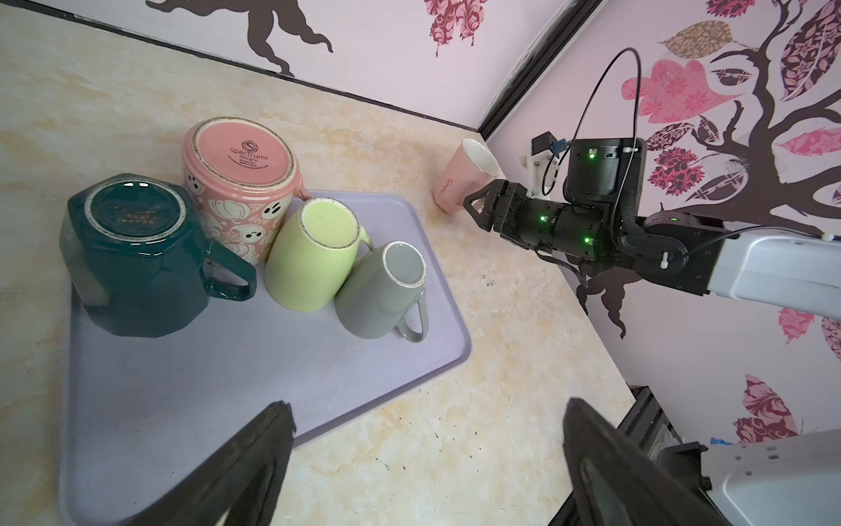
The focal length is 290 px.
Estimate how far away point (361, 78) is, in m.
0.61
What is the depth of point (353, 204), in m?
0.44
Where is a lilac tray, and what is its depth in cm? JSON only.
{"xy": [159, 399], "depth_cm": 22.9}
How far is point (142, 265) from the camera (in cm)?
18.4
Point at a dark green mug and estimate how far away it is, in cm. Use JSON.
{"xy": [136, 245], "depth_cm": 17.8}
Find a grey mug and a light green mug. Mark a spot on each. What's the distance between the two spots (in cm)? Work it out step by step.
Grey mug: at (378, 294), depth: about 29.5 cm
Light green mug: at (316, 243), depth: about 25.5 cm
Offset across the image: about 6.6 cm
Depth offset = 29.5 - 25.5 = 4.0 cm
Distance = sqrt(offset across the image^2 + depth offset^2) = sqrt(6.6^2 + 4.0^2) = 7.7 cm
